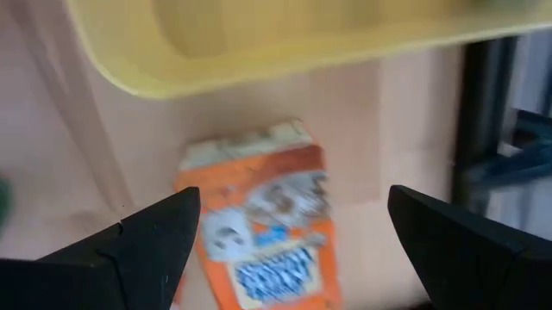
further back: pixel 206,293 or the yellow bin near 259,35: pixel 206,293
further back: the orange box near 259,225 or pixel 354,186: pixel 354,186
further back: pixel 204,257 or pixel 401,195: pixel 204,257
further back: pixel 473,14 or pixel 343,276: pixel 343,276
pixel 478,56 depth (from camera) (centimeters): 16.0
